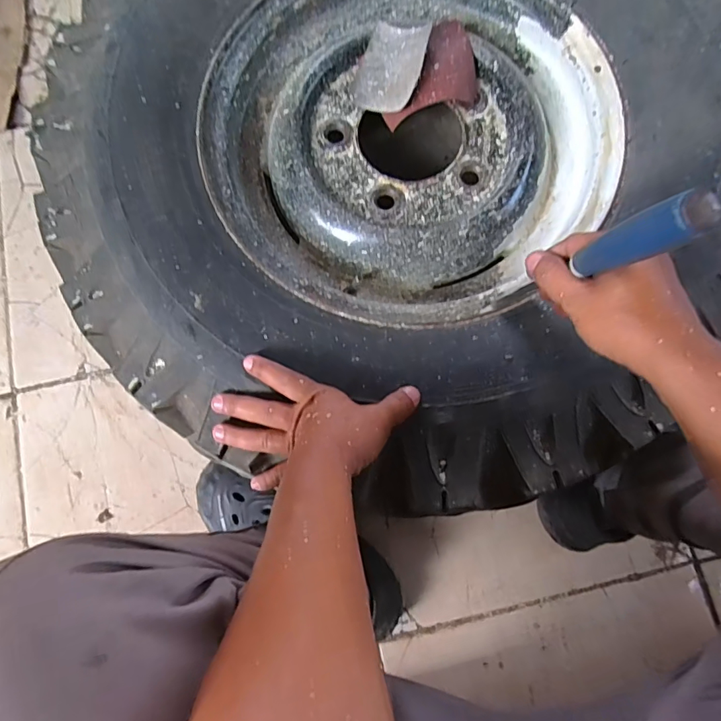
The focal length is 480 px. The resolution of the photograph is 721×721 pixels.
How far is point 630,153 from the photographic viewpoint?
48.8 centimetres

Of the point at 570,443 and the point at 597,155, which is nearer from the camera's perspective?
the point at 570,443

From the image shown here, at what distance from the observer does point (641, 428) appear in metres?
0.427

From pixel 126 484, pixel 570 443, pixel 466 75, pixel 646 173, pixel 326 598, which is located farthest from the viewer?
pixel 126 484

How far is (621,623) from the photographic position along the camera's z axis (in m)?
0.582

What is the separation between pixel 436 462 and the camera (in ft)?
1.381

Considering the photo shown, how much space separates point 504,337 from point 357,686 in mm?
321

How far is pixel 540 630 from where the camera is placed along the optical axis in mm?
579

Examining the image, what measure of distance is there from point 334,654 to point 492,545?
44.6 cm

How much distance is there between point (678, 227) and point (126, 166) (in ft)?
1.495

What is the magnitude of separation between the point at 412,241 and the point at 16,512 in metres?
0.588

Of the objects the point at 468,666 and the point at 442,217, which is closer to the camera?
the point at 442,217

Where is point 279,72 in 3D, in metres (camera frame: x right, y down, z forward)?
(-0.096, -0.342, 0.569)

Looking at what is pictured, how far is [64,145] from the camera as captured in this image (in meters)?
0.479

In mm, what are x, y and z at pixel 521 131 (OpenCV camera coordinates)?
(173, -246, 515)

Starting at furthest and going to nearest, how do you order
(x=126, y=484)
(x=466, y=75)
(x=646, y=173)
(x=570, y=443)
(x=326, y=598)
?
(x=126, y=484), (x=466, y=75), (x=646, y=173), (x=570, y=443), (x=326, y=598)

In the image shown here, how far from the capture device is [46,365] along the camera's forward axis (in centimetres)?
63.9

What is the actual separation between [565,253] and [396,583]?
419 millimetres

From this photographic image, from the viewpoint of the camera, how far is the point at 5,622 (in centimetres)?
17.2

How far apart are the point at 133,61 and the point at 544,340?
0.484 metres

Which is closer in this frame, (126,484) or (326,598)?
(326,598)

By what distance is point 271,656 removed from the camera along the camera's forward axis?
0.615 ft

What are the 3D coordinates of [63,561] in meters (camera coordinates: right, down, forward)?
(-0.124, 0.084, 0.201)
